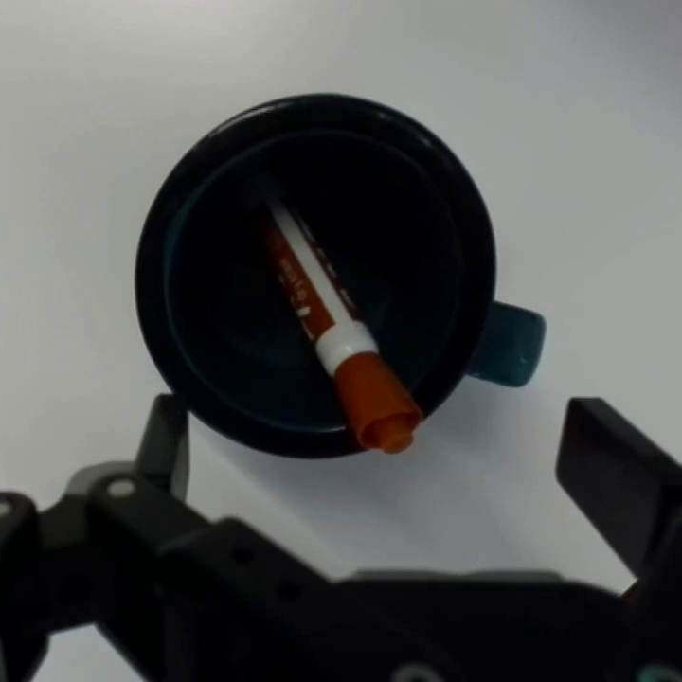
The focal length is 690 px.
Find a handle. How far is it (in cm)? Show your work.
Pixel: (515, 328)
Edges: (498, 383), (521, 308)
Size in the image = √((521 - 498)² + (383 - 308)²) = 78 px
True size ≈ 2.4 cm
Distance = focal length × true size / size in the image = 690 × 2.4 / 78 = 21.2 cm
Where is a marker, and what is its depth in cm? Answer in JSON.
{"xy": [376, 401], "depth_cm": 18.4}
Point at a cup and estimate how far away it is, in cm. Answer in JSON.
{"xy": [385, 197], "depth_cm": 23.6}
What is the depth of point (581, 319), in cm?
28.8
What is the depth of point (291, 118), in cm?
18.9
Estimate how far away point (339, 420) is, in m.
0.211
